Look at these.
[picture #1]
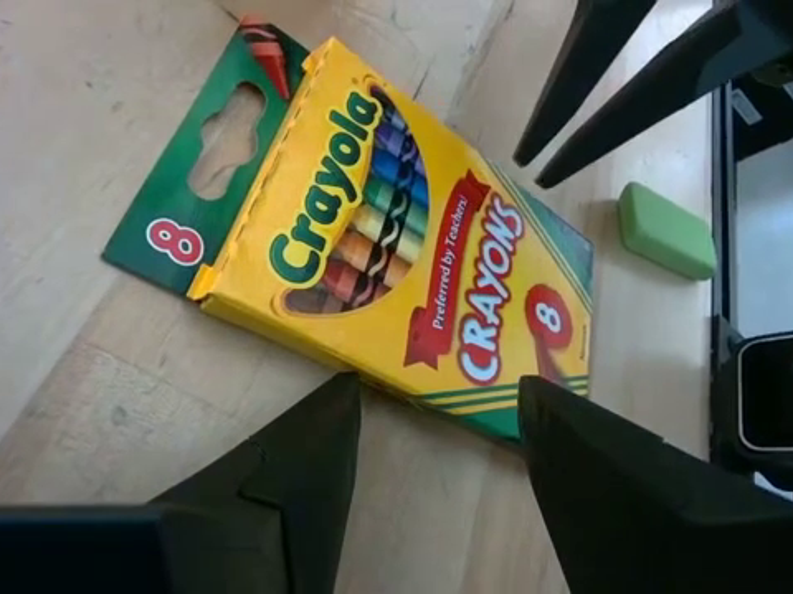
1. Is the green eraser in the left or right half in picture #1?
right
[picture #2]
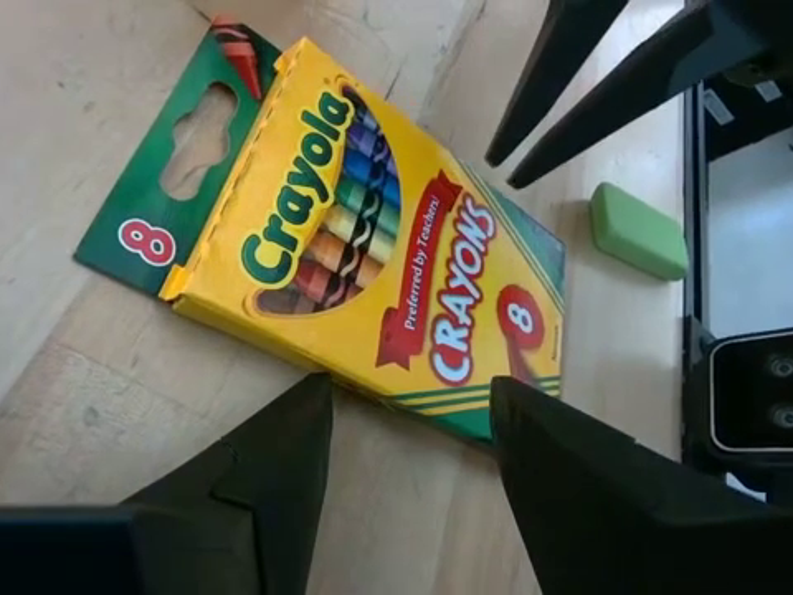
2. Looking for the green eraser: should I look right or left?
right
